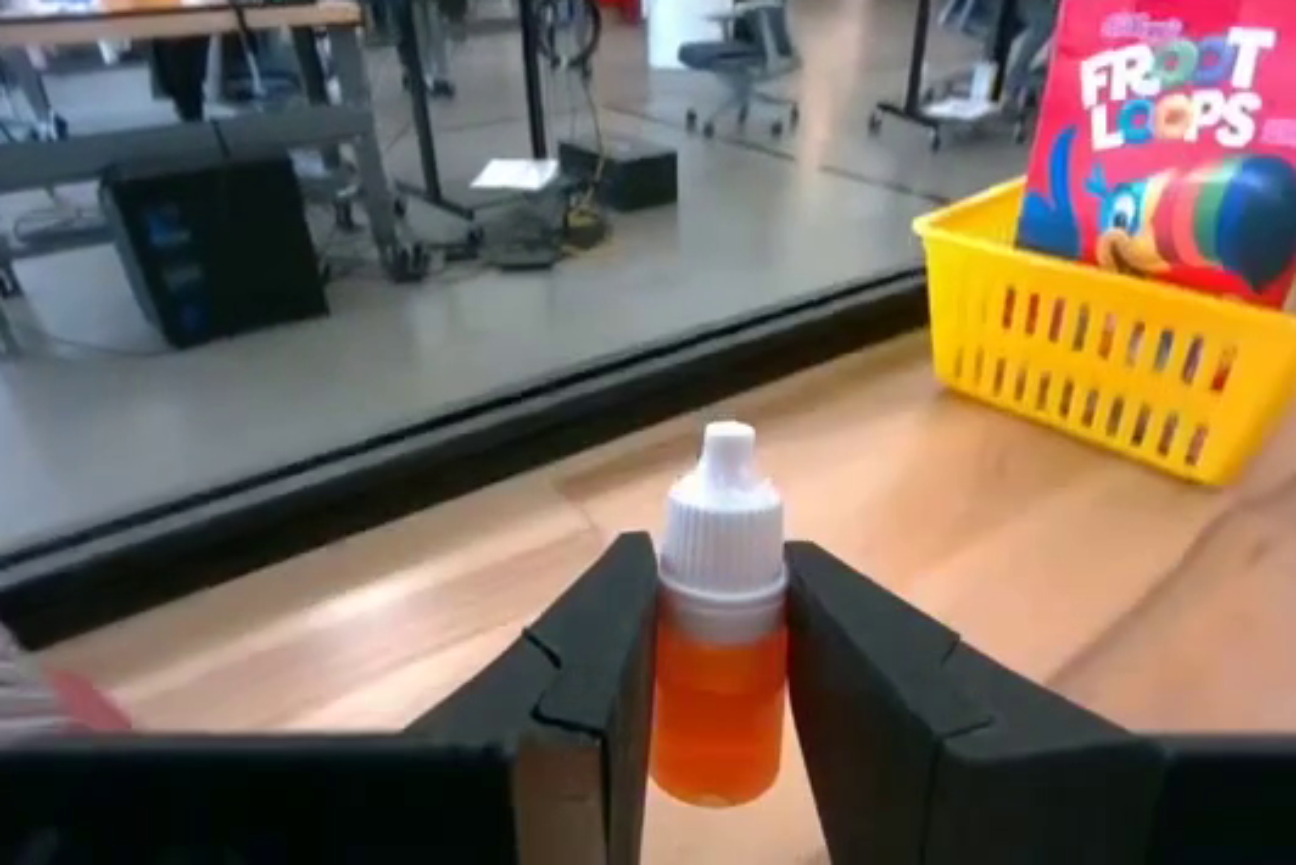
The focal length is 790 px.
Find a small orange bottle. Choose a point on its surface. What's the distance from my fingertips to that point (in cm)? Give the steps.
Where the fingertips would meet: pixel (718, 571), depth: about 11.0 cm
Small orange bottle: pixel (722, 539), depth: about 9.0 cm
Ahead = object depth - fingertip depth = 9.0 - 11.0 = -2.0 cm
Right of the fingertips: about -0.1 cm
Down from the fingertips: about -0.7 cm
Straight-line distance = sqrt(ahead^2 + right^2 + down^2) = sqrt((-2.0)^2 + (-0.1)^2 + (-0.7)^2) = 2.1 cm
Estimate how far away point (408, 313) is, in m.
2.471
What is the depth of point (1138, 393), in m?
0.218
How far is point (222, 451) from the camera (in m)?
1.825
